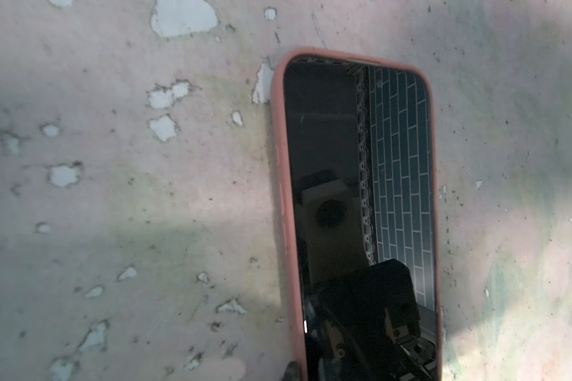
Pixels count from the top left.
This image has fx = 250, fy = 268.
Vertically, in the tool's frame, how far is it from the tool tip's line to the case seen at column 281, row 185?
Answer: Up: 2 inches.
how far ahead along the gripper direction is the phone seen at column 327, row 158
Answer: 2 inches.
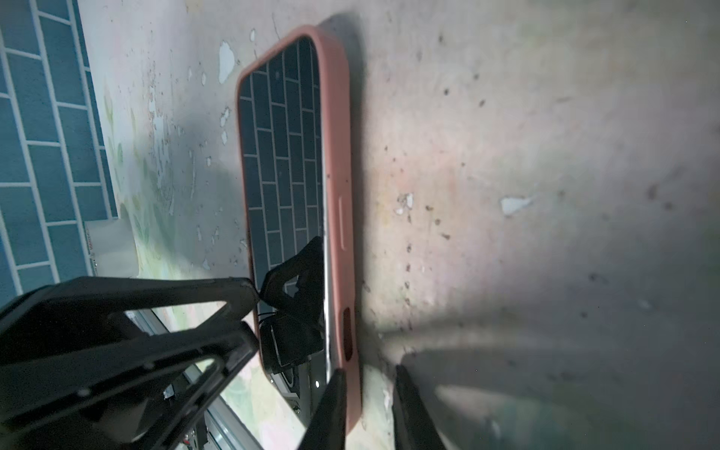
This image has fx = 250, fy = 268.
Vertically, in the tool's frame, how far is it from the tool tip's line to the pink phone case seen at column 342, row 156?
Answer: Up: 3 inches.
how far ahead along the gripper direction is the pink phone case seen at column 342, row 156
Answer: 1 inch.
